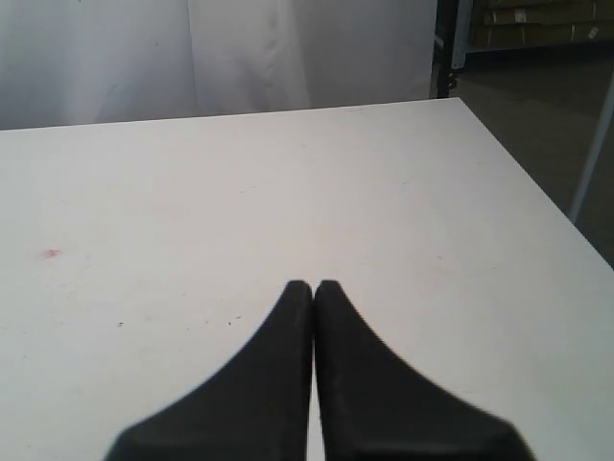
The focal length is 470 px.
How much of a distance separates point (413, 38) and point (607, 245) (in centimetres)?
114.4

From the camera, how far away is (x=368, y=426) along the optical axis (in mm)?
56

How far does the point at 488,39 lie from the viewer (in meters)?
2.959

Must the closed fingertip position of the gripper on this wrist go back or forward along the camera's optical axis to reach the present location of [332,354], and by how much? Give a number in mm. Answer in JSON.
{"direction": "back", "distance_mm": 39}

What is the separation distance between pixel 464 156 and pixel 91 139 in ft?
1.565

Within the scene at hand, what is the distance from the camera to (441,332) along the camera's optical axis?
337mm

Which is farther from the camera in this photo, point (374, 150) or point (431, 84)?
point (431, 84)

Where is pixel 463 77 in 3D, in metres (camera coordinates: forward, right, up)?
(2.988, 0.991, 0.838)

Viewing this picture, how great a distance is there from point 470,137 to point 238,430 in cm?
58.6

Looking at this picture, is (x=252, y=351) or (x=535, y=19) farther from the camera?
(x=535, y=19)

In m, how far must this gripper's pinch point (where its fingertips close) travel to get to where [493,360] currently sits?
0.240

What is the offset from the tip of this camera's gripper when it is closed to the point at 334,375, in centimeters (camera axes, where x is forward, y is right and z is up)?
(-4.6, 0.3, 0.8)

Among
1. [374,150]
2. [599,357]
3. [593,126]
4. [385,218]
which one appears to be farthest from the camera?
[593,126]

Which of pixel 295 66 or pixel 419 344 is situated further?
pixel 295 66

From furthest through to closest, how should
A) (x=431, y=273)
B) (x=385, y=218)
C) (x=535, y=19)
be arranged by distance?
1. (x=535, y=19)
2. (x=385, y=218)
3. (x=431, y=273)

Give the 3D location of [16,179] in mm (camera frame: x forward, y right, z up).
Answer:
(550, -333, 37)

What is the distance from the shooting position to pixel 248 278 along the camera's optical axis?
39.4cm

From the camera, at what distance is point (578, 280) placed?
375mm

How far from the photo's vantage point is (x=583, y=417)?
11.04 inches

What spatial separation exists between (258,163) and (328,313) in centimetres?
47.3

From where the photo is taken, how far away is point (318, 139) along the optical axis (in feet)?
1.988

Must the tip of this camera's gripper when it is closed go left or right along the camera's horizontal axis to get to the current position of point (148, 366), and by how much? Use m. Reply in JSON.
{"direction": "left", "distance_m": 0.109}

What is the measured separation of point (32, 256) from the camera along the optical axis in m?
0.431

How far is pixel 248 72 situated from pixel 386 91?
0.885 ft

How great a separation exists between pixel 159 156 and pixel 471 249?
0.383 meters

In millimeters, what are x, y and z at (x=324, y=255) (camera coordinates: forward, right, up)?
(413, 16, -39)

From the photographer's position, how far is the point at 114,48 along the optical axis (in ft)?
2.491
